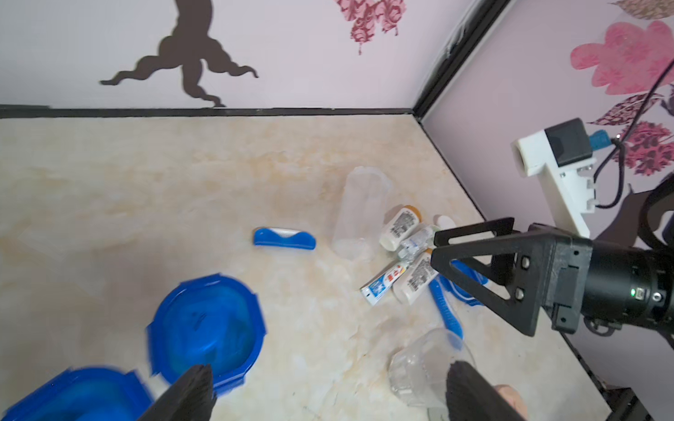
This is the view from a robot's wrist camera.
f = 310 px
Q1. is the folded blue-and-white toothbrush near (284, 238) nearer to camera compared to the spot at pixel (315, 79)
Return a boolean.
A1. true

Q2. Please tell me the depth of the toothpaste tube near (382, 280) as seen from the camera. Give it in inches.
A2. I'd say 19.7 in.

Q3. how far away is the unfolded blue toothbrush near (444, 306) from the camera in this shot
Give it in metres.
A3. 0.525 m, roughly.

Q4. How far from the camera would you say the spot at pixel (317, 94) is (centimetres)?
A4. I'd estimate 68.5 cm.

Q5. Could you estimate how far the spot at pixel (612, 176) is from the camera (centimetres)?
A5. About 59.7 cm.

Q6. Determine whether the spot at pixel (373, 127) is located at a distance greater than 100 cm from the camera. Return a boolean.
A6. false

